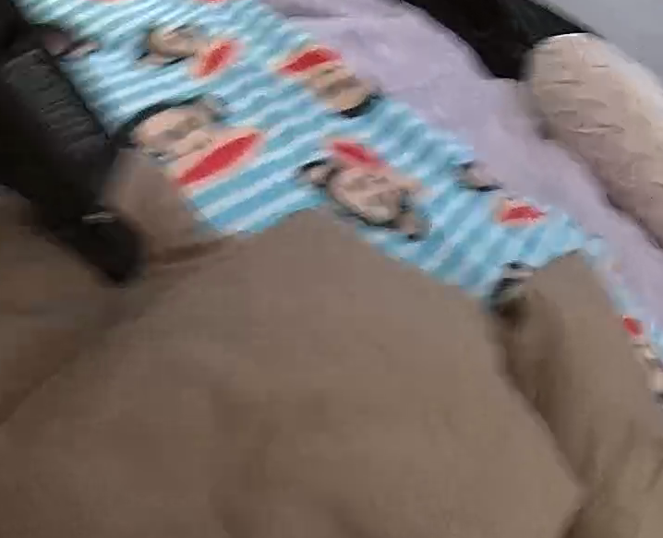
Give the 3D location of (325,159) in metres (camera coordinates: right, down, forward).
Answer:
(-0.004, -0.063, 0.320)

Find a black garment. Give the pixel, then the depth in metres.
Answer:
(467, 9), 0.723 metres

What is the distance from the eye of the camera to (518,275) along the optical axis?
0.312 metres

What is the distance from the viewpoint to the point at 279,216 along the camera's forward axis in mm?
276

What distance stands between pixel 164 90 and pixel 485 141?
22.4 centimetres

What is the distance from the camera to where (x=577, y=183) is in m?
0.482

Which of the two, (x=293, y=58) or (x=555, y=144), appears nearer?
(x=293, y=58)

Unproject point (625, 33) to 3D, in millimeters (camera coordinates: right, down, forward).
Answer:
(826, -762, 1444)

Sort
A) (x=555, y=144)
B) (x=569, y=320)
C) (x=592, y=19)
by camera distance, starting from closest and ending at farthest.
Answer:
(x=569, y=320) → (x=555, y=144) → (x=592, y=19)

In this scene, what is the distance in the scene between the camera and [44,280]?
0.163m

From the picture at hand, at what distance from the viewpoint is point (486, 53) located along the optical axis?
665mm

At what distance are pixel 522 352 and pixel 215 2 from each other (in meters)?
0.333

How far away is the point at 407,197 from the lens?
32.5 cm

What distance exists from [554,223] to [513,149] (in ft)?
0.375

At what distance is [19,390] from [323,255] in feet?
0.348

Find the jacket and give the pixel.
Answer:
[295,443]

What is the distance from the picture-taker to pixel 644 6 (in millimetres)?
1369

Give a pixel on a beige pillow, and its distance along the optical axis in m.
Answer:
(644, 158), 0.517 m

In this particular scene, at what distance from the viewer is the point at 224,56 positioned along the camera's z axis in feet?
1.157

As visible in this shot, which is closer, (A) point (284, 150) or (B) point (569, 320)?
(B) point (569, 320)
